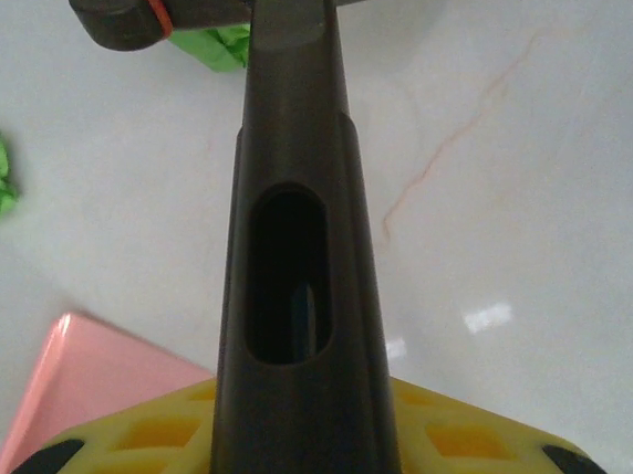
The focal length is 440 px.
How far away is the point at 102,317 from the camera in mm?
231

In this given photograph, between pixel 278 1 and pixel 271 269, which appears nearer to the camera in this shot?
pixel 271 269

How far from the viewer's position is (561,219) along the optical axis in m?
0.207

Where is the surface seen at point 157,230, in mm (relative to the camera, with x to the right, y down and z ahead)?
(-80, -3, 218)

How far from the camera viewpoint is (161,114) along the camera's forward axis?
204mm

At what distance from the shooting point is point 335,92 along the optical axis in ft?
0.248

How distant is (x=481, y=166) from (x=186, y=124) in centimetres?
14.0

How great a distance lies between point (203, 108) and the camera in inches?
7.97

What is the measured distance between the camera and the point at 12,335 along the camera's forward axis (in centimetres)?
23.7

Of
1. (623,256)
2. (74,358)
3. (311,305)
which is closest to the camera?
(311,305)

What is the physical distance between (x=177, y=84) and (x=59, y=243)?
104 millimetres

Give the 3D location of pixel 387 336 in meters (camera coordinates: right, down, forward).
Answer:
(0.037, 0.052, 0.226)

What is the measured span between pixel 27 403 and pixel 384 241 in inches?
8.92

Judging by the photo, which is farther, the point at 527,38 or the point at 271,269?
the point at 527,38

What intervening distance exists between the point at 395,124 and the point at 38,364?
0.767ft

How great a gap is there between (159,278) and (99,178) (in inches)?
2.31

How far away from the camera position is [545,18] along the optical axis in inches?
7.37

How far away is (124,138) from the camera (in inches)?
8.16

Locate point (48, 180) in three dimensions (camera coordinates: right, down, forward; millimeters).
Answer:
(-135, -28, 214)

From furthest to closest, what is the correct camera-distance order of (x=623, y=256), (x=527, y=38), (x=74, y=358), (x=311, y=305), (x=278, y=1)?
(x=74, y=358)
(x=623, y=256)
(x=527, y=38)
(x=278, y=1)
(x=311, y=305)

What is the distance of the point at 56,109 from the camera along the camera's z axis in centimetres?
20.5

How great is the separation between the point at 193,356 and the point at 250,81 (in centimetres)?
19.0

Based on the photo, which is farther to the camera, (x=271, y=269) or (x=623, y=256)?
(x=623, y=256)
